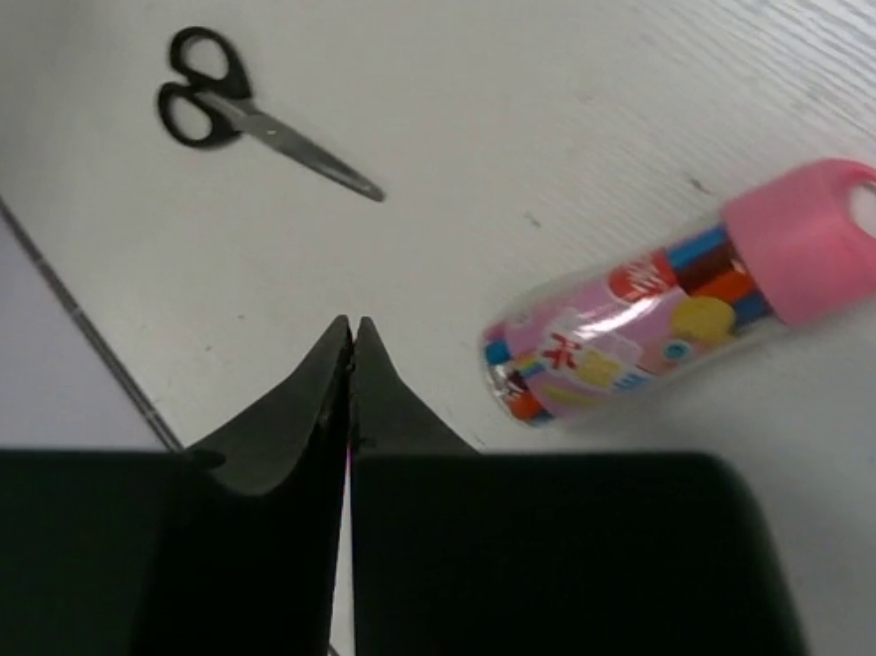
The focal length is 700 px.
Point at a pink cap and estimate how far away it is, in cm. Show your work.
Location: (800, 243)
Endpoints: (793, 169), (858, 299)
Size in the image = √((858 − 793)² + (299 − 169)²) = 145 px
True size ≈ 4.0 cm
Depth = focal length × true size / size in the image = 700 × 4.0 / 145 = 19.3 cm
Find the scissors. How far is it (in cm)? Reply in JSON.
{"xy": [223, 98], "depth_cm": 36.6}
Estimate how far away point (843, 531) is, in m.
0.224
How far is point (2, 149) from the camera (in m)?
0.517
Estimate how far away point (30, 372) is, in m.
0.518
